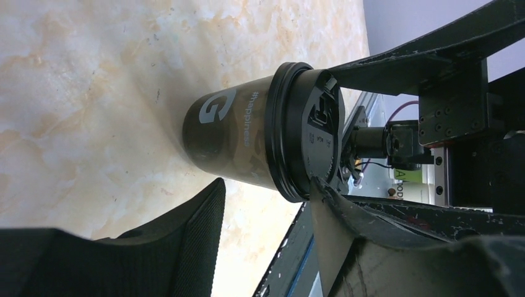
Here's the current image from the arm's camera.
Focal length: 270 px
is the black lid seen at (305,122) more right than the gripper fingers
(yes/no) Yes.
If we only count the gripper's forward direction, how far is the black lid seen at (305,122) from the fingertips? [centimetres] 2.2 centimetres.
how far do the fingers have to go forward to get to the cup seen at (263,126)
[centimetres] Roughly 2.2 centimetres ahead of the tips.
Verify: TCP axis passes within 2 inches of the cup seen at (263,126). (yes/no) Yes.
